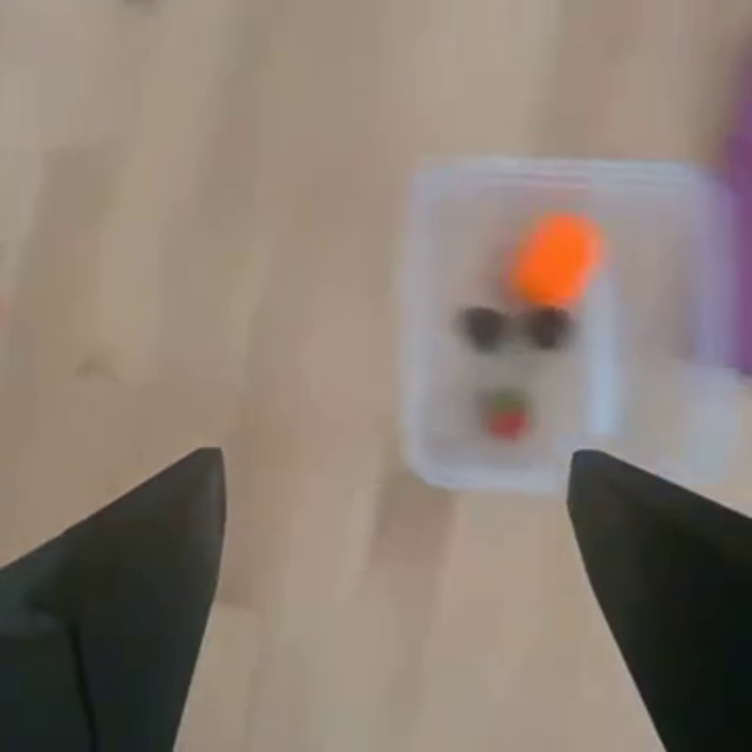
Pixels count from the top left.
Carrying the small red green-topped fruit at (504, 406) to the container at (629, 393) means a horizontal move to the right in the frame.
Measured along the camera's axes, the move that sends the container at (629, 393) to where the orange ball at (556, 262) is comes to 0.06 m to the left, 0.07 m up and 0.04 m back.
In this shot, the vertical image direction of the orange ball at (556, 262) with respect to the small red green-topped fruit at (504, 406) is up.
